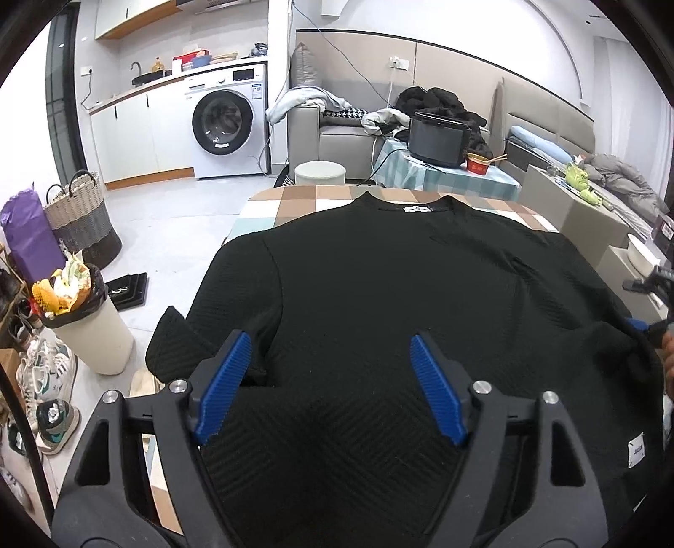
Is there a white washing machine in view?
Yes
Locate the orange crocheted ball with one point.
I don't see the orange crocheted ball anywhere in the frame.
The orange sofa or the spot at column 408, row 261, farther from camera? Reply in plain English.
I can't answer that: there isn't an orange sofa in the photo.
